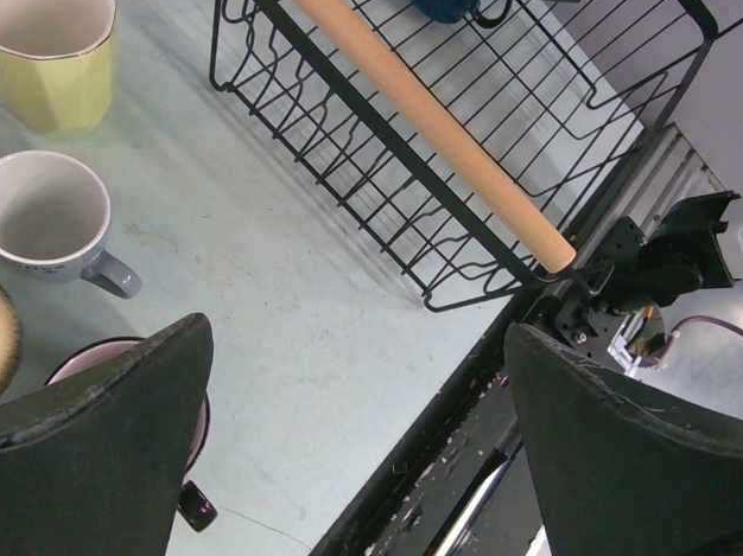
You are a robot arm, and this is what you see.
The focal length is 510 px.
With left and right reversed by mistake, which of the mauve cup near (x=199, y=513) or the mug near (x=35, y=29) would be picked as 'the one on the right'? The mug.
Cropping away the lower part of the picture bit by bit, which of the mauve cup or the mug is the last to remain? The mug.
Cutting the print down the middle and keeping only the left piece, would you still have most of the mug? Yes.
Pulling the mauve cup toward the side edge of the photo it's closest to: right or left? Left.
